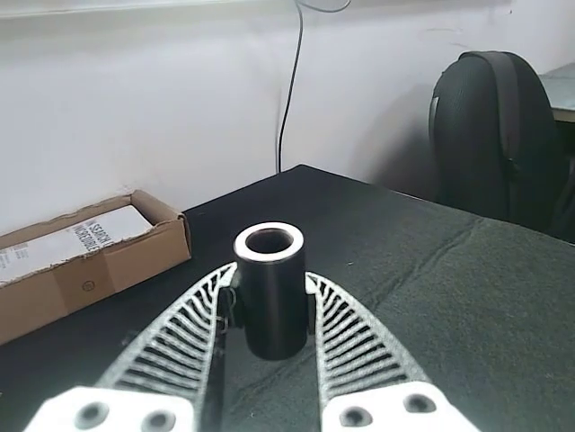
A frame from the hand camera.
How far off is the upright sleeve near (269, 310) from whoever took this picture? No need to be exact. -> Approx. 0.12 meters
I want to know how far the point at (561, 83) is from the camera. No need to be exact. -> Approx. 1.04 meters
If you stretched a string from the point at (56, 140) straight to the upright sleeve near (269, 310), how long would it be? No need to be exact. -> Approx. 0.42 meters
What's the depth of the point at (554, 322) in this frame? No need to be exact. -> Approx. 0.33 meters
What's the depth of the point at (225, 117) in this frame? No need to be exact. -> Approx. 0.56 meters
